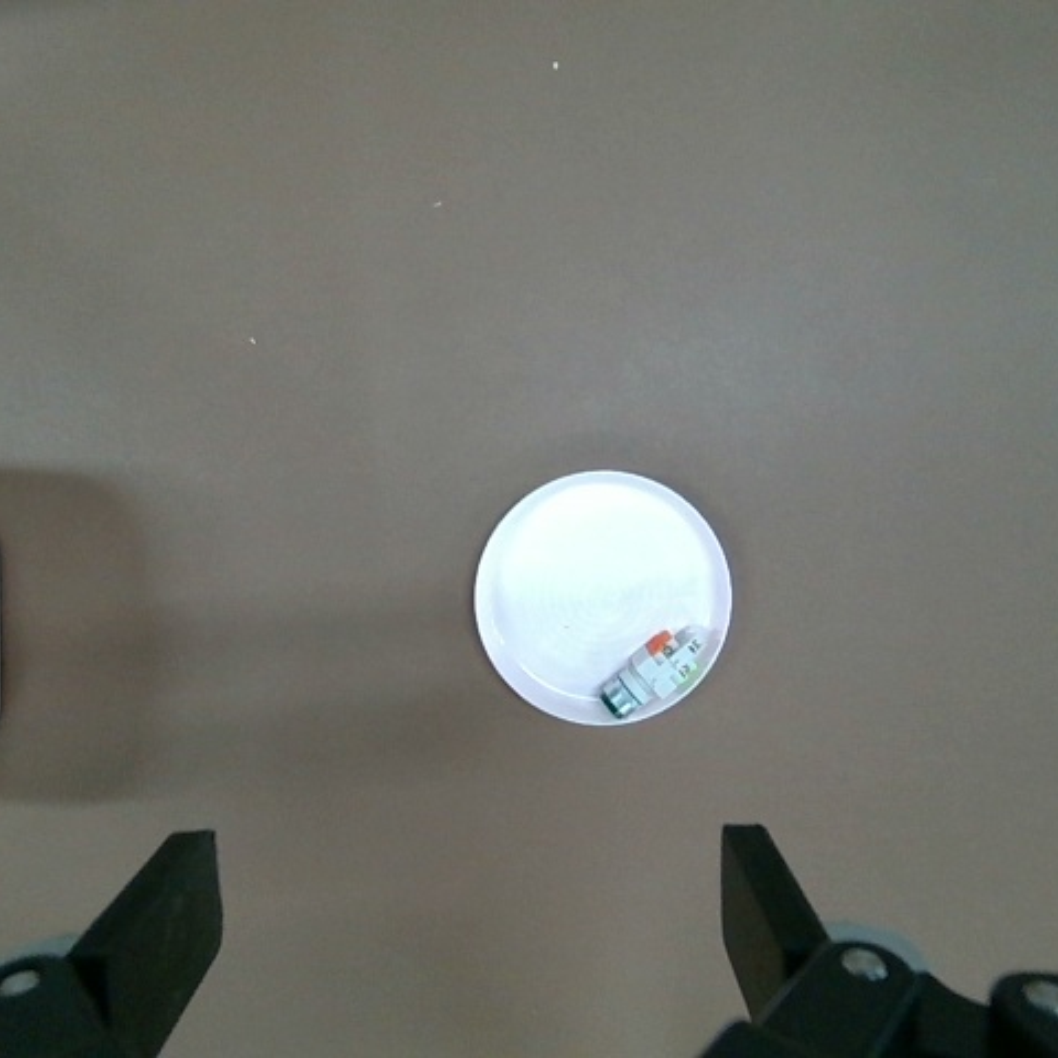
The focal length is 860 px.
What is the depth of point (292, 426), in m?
0.63
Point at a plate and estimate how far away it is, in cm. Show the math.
Position in the image: (602, 560)
Edge pixels: (474, 598), (730, 598)
Size in the image = 730 - 474 = 256 px
Real size: about 18.5 cm
Depth = focal length * real size / size in the image = 860 * 18.5 / 256 = 62.1 cm
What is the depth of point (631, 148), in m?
0.61
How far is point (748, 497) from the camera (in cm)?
62.3
